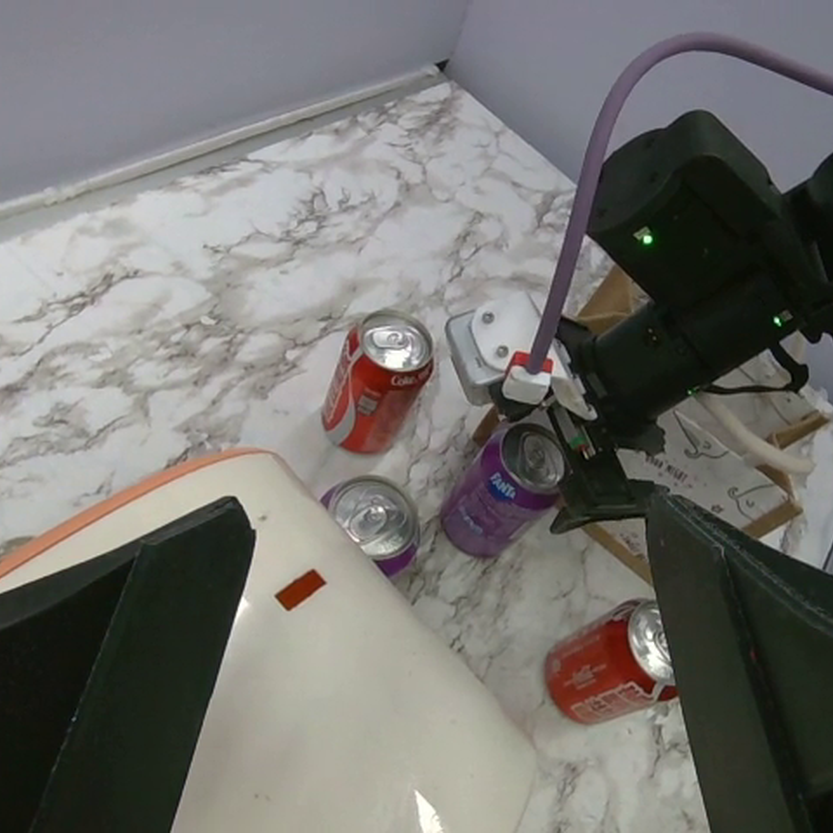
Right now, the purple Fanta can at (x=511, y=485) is 0.305 metres from the gripper tips.
